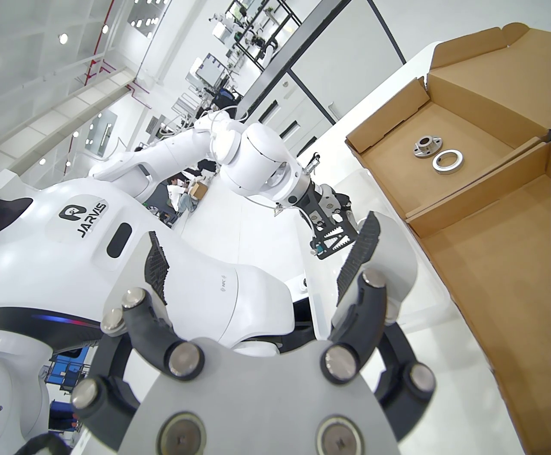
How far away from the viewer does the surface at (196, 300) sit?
42.0 centimetres.

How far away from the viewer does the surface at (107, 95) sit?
475.9 centimetres.

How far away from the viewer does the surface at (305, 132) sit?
99.9 centimetres.

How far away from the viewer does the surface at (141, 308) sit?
7.2 centimetres.

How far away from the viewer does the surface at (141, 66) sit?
485.5 centimetres.

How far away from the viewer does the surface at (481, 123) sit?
35.7 centimetres.

